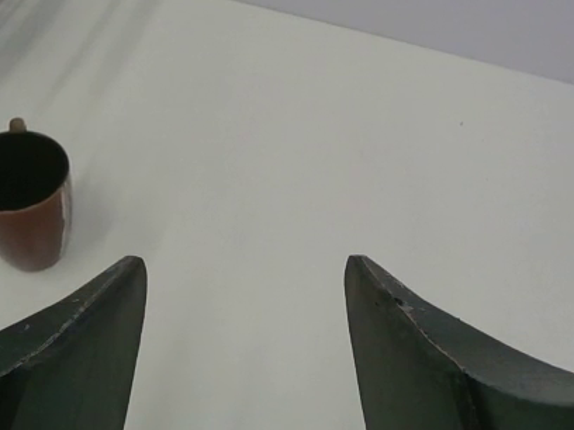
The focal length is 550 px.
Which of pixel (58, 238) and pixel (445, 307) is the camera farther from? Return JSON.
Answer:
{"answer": "pixel (445, 307)"}
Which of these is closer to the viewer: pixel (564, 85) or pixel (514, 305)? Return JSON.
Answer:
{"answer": "pixel (514, 305)"}
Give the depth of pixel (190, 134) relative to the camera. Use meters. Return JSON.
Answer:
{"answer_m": 0.485}
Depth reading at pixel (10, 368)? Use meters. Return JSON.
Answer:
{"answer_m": 0.072}
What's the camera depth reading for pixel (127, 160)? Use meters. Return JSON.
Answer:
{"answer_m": 0.452}
